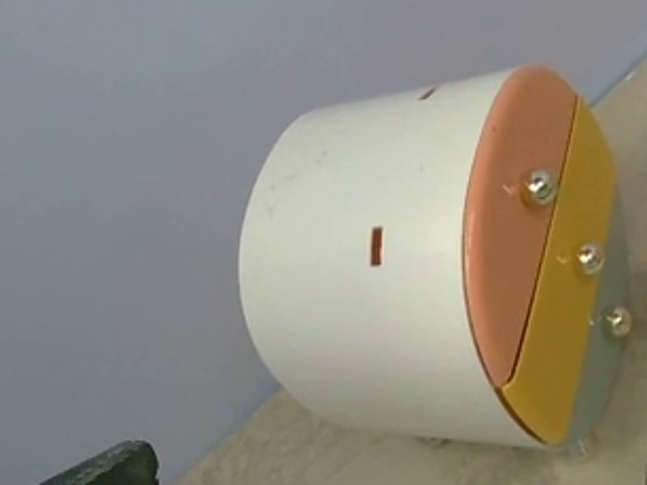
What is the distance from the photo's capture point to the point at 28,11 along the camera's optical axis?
569mm

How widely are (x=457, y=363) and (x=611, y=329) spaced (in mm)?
169

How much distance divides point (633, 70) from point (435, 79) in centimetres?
20.8

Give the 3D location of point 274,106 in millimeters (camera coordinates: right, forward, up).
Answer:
(-35, 668, 104)

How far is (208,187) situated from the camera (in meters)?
0.675

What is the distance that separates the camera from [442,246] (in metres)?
0.435

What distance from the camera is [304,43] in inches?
25.73

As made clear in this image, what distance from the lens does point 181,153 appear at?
0.653 m

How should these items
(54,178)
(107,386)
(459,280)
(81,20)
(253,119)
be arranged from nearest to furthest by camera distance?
1. (459,280)
2. (81,20)
3. (54,178)
4. (253,119)
5. (107,386)

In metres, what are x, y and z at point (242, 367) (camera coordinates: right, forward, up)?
(-0.072, 0.769, -0.116)

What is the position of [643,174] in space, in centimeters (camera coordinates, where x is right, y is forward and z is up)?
(27.8, 69.4, 6.0)

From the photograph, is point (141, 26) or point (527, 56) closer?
point (141, 26)

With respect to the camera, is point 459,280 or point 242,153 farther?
point 242,153

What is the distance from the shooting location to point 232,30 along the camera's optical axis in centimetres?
62.7

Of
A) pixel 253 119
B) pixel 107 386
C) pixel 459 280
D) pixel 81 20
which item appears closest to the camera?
pixel 459 280

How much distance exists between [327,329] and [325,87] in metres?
0.251

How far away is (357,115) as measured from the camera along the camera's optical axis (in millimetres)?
541

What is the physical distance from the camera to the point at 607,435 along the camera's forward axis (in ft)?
1.879

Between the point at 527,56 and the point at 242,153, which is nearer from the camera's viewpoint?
the point at 242,153

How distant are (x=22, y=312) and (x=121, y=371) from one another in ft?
0.329

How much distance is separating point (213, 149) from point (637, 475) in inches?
15.73

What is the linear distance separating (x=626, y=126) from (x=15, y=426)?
58.8 centimetres

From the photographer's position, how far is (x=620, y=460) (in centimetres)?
55.6
